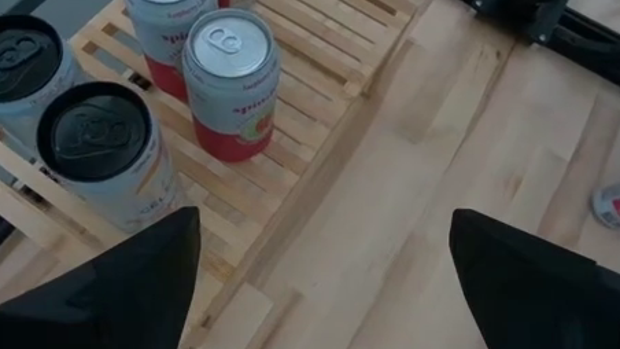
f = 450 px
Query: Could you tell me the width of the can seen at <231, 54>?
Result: Approximately 57 mm
